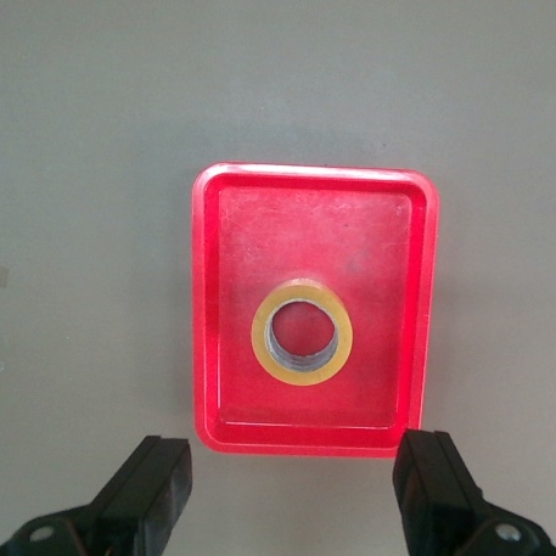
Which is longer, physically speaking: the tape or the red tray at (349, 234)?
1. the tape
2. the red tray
2
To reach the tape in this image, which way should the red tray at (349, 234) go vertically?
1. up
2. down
2
